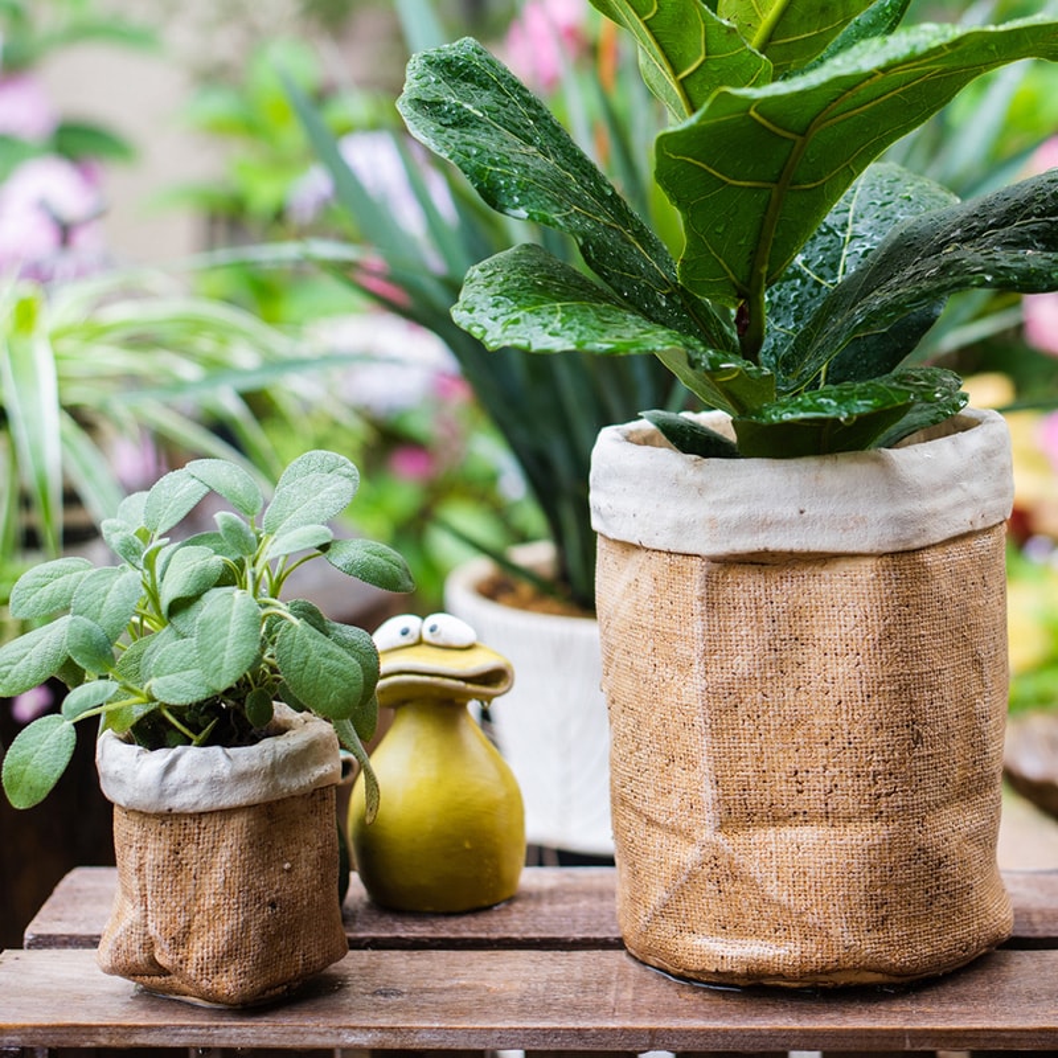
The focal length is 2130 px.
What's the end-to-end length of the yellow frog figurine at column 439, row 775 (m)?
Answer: It comes to about 0.129 meters.
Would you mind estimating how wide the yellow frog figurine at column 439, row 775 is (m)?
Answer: I'd put it at 0.069 meters.
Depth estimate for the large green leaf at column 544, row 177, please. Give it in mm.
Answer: Depth: 813 millimeters.
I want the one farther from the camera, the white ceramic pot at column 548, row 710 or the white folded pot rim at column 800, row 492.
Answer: The white ceramic pot is deeper.
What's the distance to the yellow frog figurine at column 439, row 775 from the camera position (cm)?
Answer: The yellow frog figurine at column 439, row 775 sits about 91.9 centimeters away.
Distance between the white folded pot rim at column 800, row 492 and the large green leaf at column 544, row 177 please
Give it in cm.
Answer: It comes to 15.5 centimeters.
